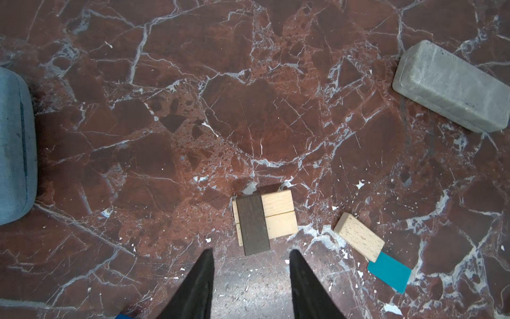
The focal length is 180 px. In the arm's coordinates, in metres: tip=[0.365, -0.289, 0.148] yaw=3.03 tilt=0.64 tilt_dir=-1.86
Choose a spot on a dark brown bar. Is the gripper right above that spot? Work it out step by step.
Dark brown bar: pixel (250, 209)
Going straight down, the gripper lands at: (240, 224)
Error right in the image ~ 0.011 m
Error up in the image ~ 0.014 m
Image right, in the arm's axes = (cos(yaw), sin(yaw)) = (cos(3.03), sin(3.03)) = (-0.994, 0.111)
Image up, in the arm's axes = (-sin(yaw), cos(yaw)) = (-0.111, -0.994)
Move = error right * image right + error up * image up = 0.011 * (-0.994, 0.111) + 0.014 * (-0.111, -0.994) = (-0.012, -0.013) m
Target = tip + move = (0.365, -0.289) + (-0.012, -0.013) = (0.353, -0.302) m
Distance to move = sqrt((-0.012)**2 + (-0.013)**2) = 0.018 m
Lined up (within 0.02 m)? 0.018 < 0.02, so yes
